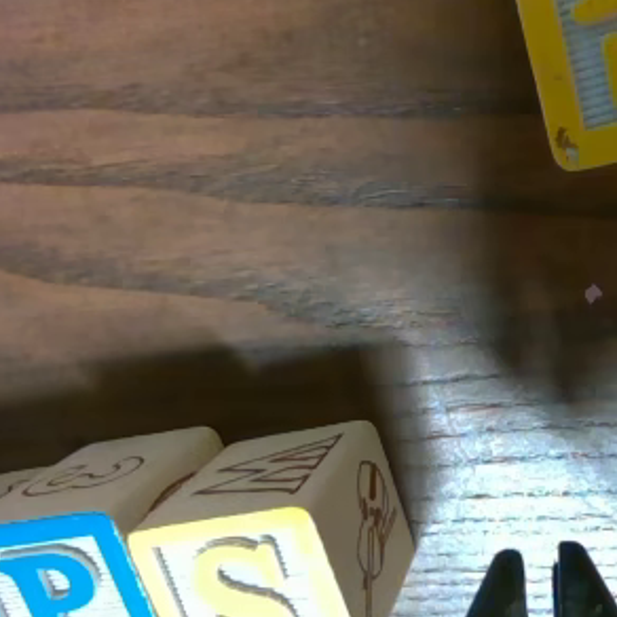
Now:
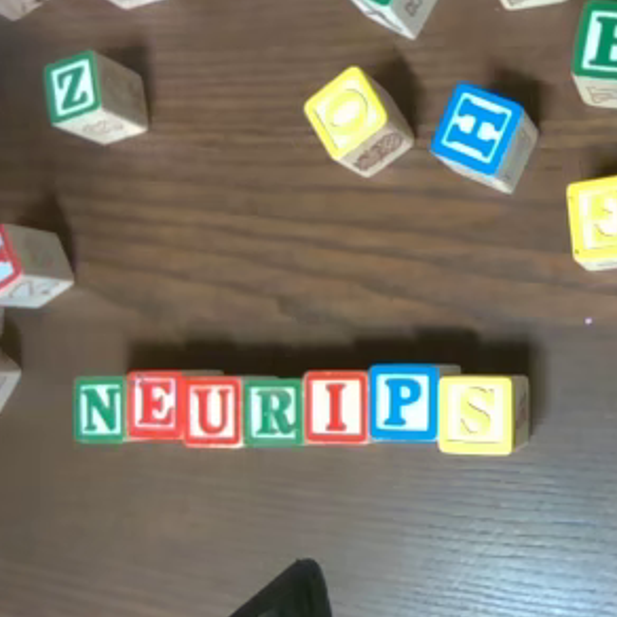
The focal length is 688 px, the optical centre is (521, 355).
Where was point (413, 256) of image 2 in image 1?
[98, 173]
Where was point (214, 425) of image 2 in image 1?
out of view
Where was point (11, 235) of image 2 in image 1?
out of view
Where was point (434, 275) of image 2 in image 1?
[166, 218]
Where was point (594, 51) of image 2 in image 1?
out of view
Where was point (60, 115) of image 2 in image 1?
out of view
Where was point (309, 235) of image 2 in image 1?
out of view
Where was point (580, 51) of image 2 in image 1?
out of view
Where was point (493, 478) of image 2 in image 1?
out of view
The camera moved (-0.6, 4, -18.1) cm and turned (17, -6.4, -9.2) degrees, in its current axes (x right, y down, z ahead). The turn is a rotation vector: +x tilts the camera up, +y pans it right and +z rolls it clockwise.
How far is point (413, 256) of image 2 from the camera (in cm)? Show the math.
Match in image 1: (98, 173)
Lens distortion: small
Corrected for the turn = (98, 173) rotated by (-17, 6.4, 9.2) degrees = (228, 332)
Disparity in x = 228 − 413 = -185 px
Pixels from centre = 228 − 521 = -293 px
Depth = (focal length × move right − pixels from centre × move ahead) / disparity = (688 × (-0.6) − (-293) × (-18.1)) / (-185) = (-412.8 − 5303.3) / (-185) = -5716.1 / (-185) = 30.9 cm
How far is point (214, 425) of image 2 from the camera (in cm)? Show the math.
Match in image 1: out of view, so can't triangulate
Estimated depth ≈ 29.8 cm
